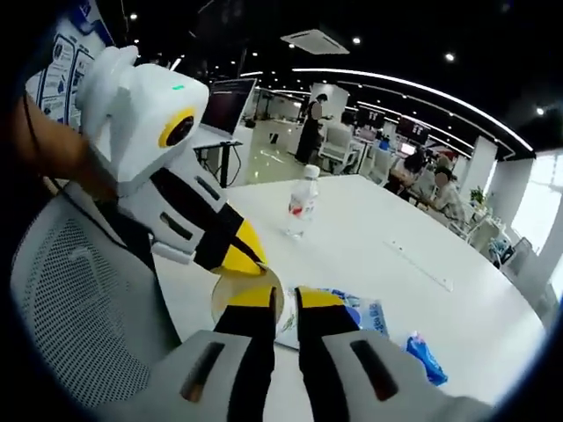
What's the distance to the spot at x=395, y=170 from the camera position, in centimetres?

about 214.1 centimetres

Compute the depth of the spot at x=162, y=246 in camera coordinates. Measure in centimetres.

about 10.1 centimetres

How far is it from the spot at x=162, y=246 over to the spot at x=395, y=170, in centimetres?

about 261.6 centimetres

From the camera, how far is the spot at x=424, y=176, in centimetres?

about 189.7 centimetres

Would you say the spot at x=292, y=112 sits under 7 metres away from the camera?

yep

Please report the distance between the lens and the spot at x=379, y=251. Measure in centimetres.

about 47.4 centimetres

